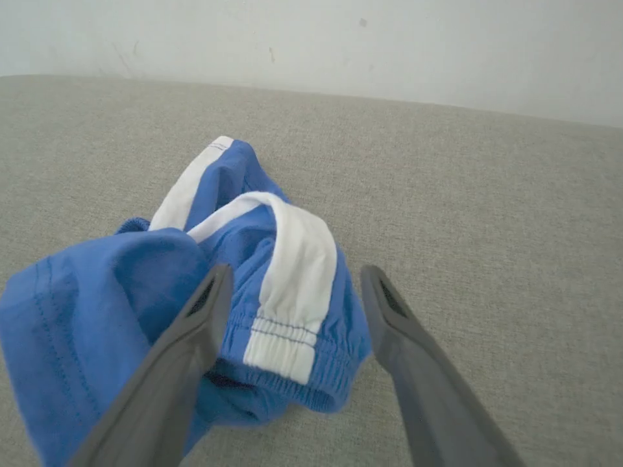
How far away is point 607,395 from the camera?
0.171 metres

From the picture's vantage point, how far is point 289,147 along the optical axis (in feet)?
0.959

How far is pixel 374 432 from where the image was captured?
160mm

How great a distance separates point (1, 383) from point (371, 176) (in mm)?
284

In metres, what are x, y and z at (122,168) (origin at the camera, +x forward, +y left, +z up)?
(0.272, 0.165, 0.056)

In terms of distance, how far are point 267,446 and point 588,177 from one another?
0.323 m

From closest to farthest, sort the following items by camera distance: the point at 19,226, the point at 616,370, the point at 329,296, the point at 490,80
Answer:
1. the point at 329,296
2. the point at 616,370
3. the point at 19,226
4. the point at 490,80

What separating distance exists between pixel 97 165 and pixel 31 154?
0.082m

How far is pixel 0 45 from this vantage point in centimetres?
53.8

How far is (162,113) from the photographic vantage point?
0.336m

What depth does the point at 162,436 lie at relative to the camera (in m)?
0.059

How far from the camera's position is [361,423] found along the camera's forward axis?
0.162 m

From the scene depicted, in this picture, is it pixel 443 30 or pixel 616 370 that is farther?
pixel 443 30

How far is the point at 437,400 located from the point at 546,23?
0.456 meters

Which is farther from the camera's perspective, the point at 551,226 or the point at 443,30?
the point at 443,30

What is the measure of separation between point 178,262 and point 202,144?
190mm

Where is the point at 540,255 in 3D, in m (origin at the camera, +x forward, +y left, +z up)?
(0.222, -0.156, -0.015)

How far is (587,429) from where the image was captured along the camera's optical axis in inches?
6.37

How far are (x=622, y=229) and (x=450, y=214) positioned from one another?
0.129 metres

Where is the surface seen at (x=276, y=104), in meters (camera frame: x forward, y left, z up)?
(0.353, 0.040, 0.143)

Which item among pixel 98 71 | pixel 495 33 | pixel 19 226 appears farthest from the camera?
pixel 98 71

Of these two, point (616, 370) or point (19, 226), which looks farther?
point (19, 226)

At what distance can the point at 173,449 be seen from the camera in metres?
0.063
